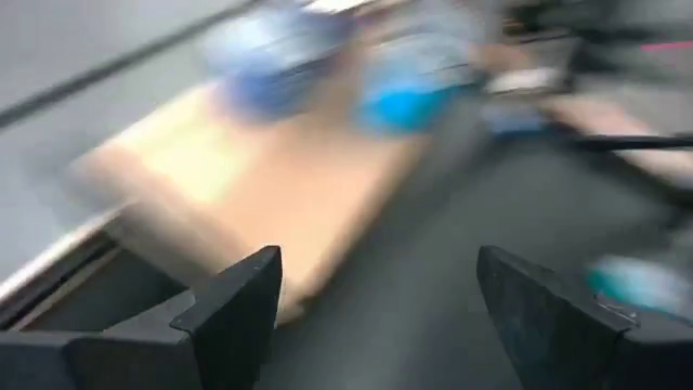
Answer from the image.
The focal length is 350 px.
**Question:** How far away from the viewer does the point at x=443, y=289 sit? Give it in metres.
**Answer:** 0.458 metres, roughly.

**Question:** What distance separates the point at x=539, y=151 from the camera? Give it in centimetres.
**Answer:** Close to 66.9 centimetres.

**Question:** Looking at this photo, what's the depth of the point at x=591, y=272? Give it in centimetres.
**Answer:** Approximately 54.4 centimetres.

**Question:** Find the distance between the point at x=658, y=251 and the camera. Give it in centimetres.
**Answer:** I'd say 61.2 centimetres.

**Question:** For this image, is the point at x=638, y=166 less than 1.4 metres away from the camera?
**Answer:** Yep.

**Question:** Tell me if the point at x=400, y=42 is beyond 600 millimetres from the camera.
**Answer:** Nope.

